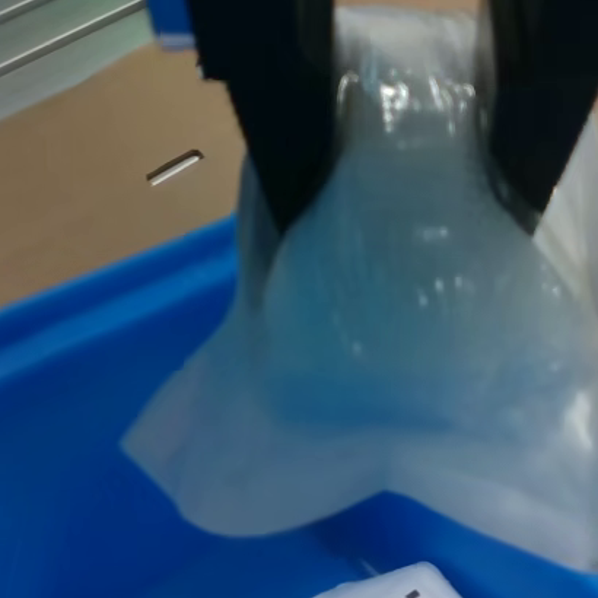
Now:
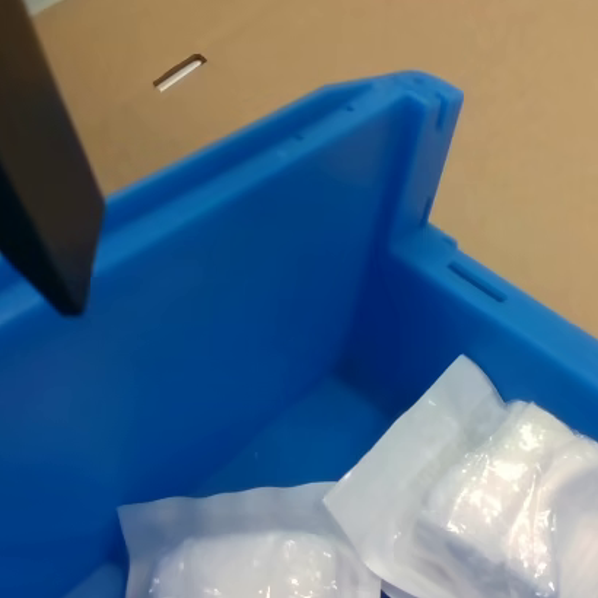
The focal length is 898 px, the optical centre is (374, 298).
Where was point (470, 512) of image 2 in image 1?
out of view
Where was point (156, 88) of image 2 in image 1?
[149, 181]
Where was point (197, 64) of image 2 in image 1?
[194, 160]
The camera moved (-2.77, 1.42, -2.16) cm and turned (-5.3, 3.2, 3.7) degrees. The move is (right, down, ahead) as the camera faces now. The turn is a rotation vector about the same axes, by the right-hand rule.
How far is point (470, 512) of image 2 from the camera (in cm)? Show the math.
Same point in image 1: out of view, so can't triangulate
Depth by eye ~ 24.5 cm
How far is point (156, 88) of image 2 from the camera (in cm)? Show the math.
Same point in image 1: (149, 181)
Lens distortion: small
Without the rotation = (149, 181) rotated by (5.3, -3.2, -3.7) degrees = (81, 110)
Shift in x = 81 - 156 = -75 px
Pixels from centre = 81 - 374 = -293 px
Depth = (focal length * move right - pixels from centre * move ahead) / shift = (898 * (-2.77) - (-293) * (-2.16)) / (-75) = (-2487.46 - 632.88) / (-75) = -3120.34 / (-75) = 41.6 cm
